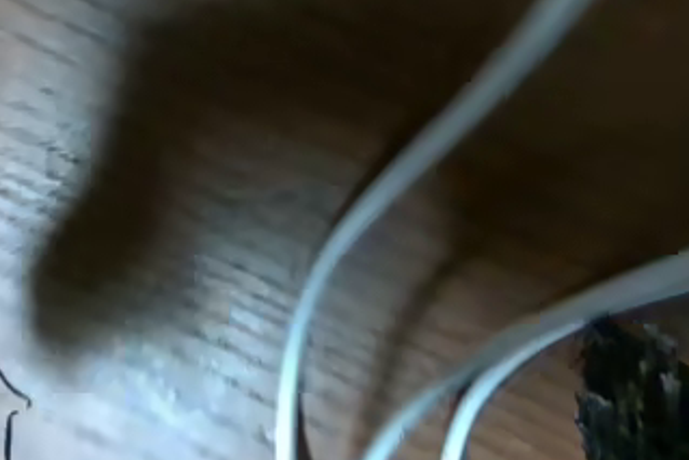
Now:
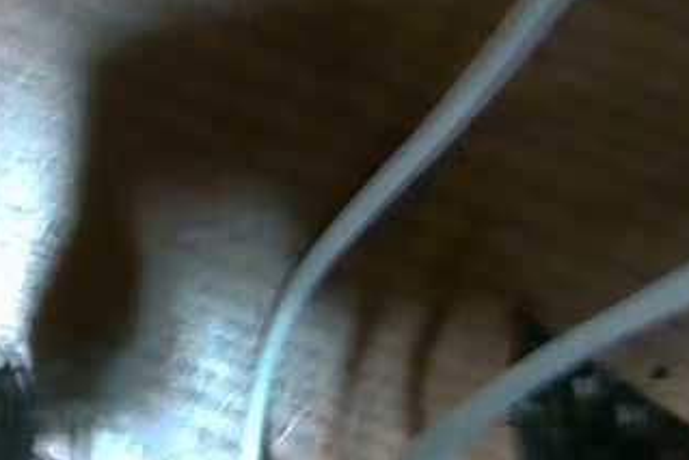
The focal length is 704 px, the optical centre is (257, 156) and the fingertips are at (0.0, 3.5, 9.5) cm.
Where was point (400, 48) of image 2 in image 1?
[442, 30]
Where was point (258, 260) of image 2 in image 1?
[295, 220]
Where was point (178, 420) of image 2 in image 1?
[209, 368]
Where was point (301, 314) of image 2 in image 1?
[333, 276]
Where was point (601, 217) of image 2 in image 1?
[624, 200]
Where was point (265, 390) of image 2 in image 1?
[295, 346]
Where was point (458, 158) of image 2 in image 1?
[490, 137]
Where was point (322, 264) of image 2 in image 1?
[356, 229]
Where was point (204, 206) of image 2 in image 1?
[247, 165]
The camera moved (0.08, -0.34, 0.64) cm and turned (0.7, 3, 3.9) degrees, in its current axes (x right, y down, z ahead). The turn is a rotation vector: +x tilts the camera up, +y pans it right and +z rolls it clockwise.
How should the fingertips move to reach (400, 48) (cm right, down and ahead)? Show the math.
In image 1: (442, 30)
Lens distortion: small
With the camera's turn undone = (442, 30) rotated by (-0.7, -3, -3.9) degrees = (394, 29)
Disparity in y = 29 − 48 = -19 px
Pixels from centre = 29 − 156 = -127 px
Depth = (focal length × move down − pixels from centre × move ahead) / disparity = (704 × (-0.34) − (-127) × 0.64) / (-19) = (-239.36 − (-81.28)) / (-19) = -158.08 / (-19) = 8.3 cm
Right of the camera = (x − centre x) × depth / focal length = (400 − 257) × 8.3 / 704 = 1.7 cm
Down from the camera = (y − centre y) × depth / focal length = (48 − 156) × 8.3 / 704 = -1.3 cm
From the fingertips = (right, down, depth) − fingertips = (1.7, -1.3, 8.3) − (0.0, 3.5, 9.5) = (1.7, -4.8, -1.2) cm
Between the fingers? no
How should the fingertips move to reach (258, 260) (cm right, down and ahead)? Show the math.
In image 1: (295, 220)
Lens distortion: small
With the camera's turn undone = (295, 220) rotated by (-0.7, -3, -3.9) degrees = (263, 227)
Disparity in y = 227 − 260 = -33 px
Pixels from centre = 227 − 156 = 71 px
Depth = (focal length × move down − pixels from centre × move ahead) / disparity = (704 × (-0.34) − 71 × 0.64) / (-33) = (-239.36 − 45.44) / (-33) = -284.8 / (-33) = 8.6 cm
Right of the camera = (x − centre x) × depth / focal length = (258 − 257) × 8.6 / 704 = 0.0 cm
Down from the camera = (y − centre y) × depth / focal length = (260 − 156) × 8.6 / 704 = 1.3 cm
From the fingertips = (right, down, depth) − fingertips = (0.0, 1.3, 8.6) − (0.0, 3.5, 9.5) = (0.0, -2.2, -0.9) cm
Between the fingers? no
